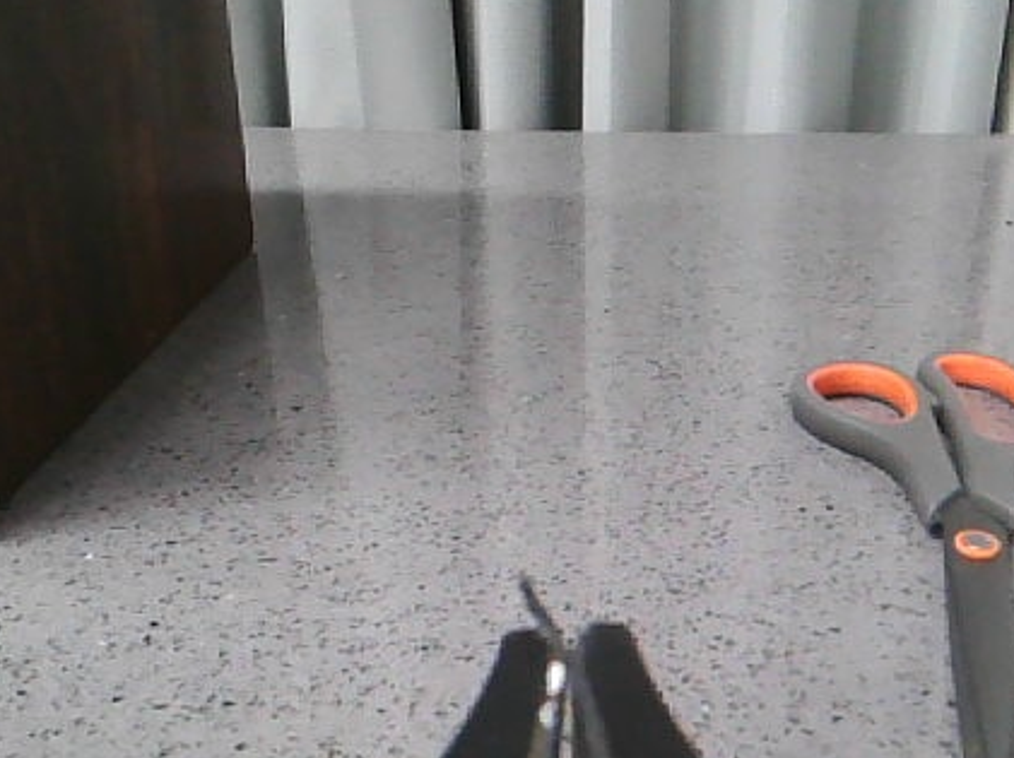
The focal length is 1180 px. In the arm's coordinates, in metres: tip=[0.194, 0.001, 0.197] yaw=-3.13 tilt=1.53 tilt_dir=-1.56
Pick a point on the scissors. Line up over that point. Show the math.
Scissors: pixel (964, 472)
Where the gripper would land: below the image
Gap right in the image: about 0.103 m
Gap up in the image: about 0.188 m
Image right, in the arm's axes = (cos(yaw), sin(yaw)) = (cos(-3.13), sin(-3.13)) = (-1.000, -0.012)
Image up, in the arm's axes = (-sin(yaw), cos(yaw)) = (0.012, -1.000)
Move = gap right * image right + gap up * image up = 0.103 * (-1.000, -0.012) + 0.188 * (0.012, -1.000) = (-0.101, -0.189) m
New position = tip + move = (0.194, 0.001) + (-0.101, -0.189) = (0.093, -0.188) m
Distance to move = sqrt((-0.101)^2 + (-0.189)^2) = 0.214 m
Lined up already (within 0.02 m)? 0.214 >= 0.02, so no
